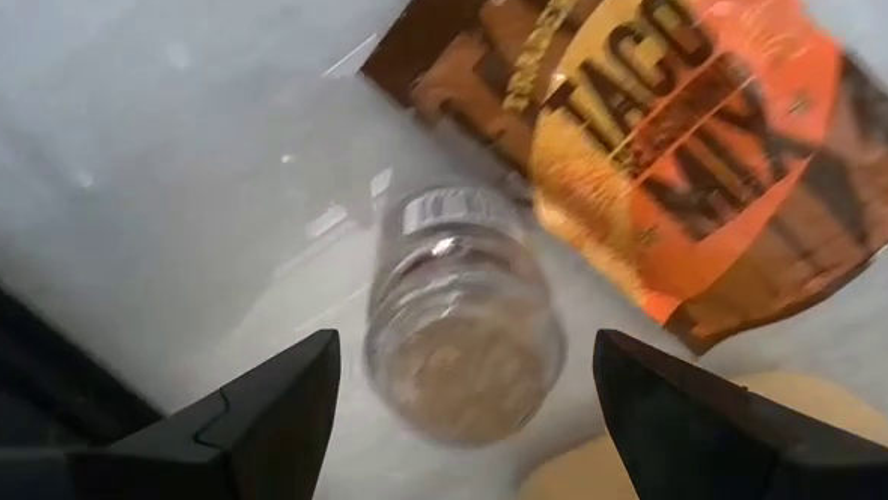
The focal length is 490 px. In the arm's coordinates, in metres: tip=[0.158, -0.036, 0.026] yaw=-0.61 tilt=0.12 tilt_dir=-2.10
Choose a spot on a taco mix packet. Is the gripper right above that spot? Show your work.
Taco mix packet: pixel (696, 160)
Where the gripper would land: (472, 354)
Offset right in the picture ≈ 0.055 m
Offset up in the picture ≈ 0.037 m
Picture right, in the arm's axes = (cos(yaw), sin(yaw)) = (cos(-0.61), sin(-0.61)) = (0.820, -0.573)
Picture up, in the arm's axes = (-sin(yaw), cos(yaw)) = (0.573, 0.820)
Move = offset right · picture right + offset up · picture up = 0.055 · (0.820, -0.573) + 0.037 · (0.573, 0.820) = (0.066, -0.001) m
Target = tip + move = (0.158, -0.036) + (0.066, -0.001) = (0.224, -0.037) m
Length of the move = √(0.066² + (-0.001)²) = 0.066 m
Lined up (within 0.02 m)? 0.066 ≥ 0.02, so no
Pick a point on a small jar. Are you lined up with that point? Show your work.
Small jar: pixel (461, 356)
Where the gripper would land: (472, 354)
Offset right in the picture ≈ -0.004 m
Offset up in the picture ≈ 0.012 m
Picture right, in the arm's axes = (cos(yaw), sin(yaw)) = (cos(-0.61), sin(-0.61)) = (0.820, -0.573)
Picture up, in the arm's axes = (-sin(yaw), cos(yaw)) = (0.573, 0.820)
Move = offset right · picture right + offset up · picture up = -0.004 · (0.820, -0.573) + 0.012 · (0.573, 0.820) = (0.004, 0.012) m
Target = tip + move = (0.158, -0.036) + (0.004, 0.012) = (0.162, -0.024) m
Length of the move = √(0.004² + 0.012²) = 0.013 m
Lined up (within 0.02 m)? 0.013 < 0.02, so yes
